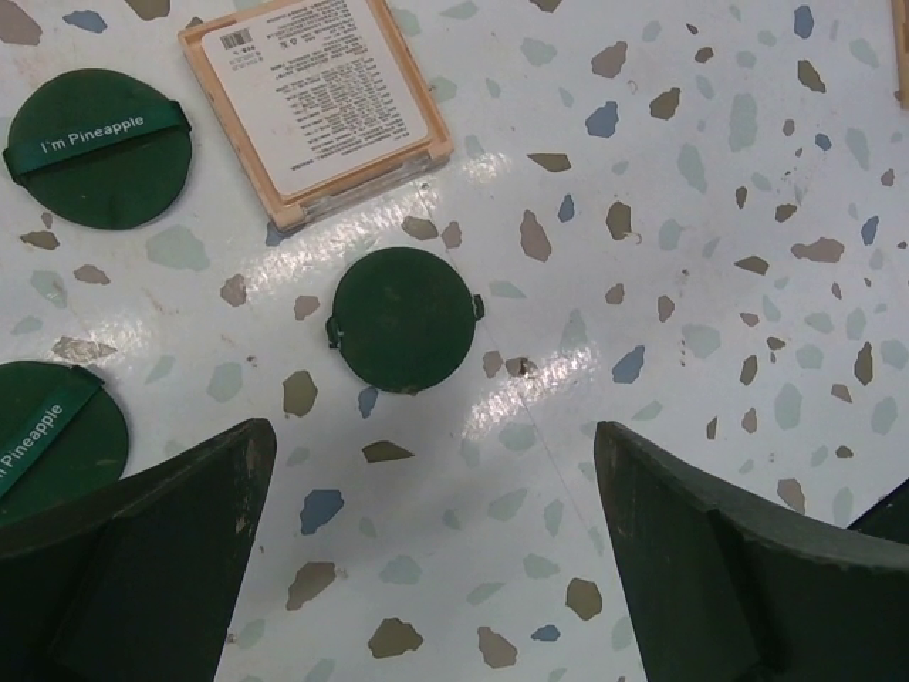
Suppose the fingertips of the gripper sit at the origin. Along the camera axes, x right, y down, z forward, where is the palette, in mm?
(-42, -106, 41)
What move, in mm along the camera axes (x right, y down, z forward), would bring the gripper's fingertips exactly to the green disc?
(-13, -34, 53)
